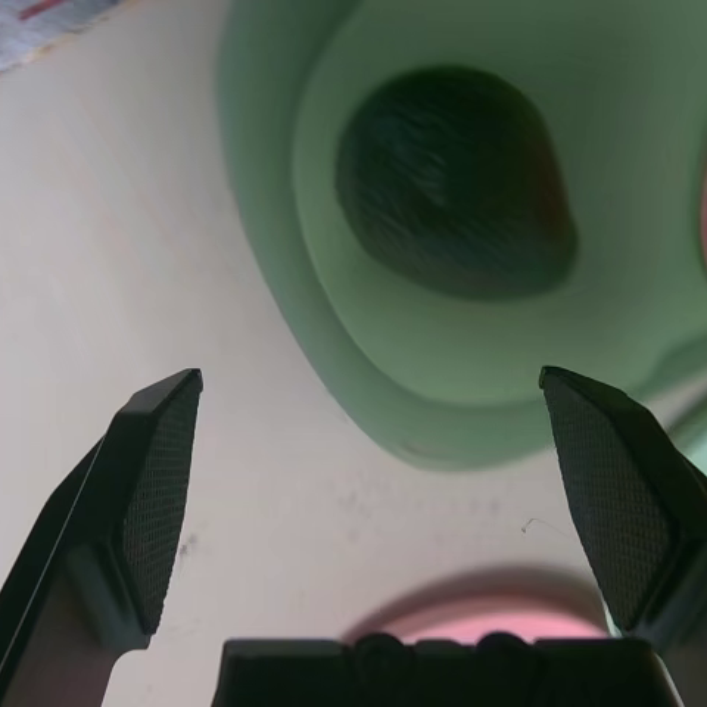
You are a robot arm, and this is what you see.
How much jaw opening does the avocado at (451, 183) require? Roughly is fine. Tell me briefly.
75mm, roughly.

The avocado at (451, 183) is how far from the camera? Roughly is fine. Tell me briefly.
197mm from the camera.

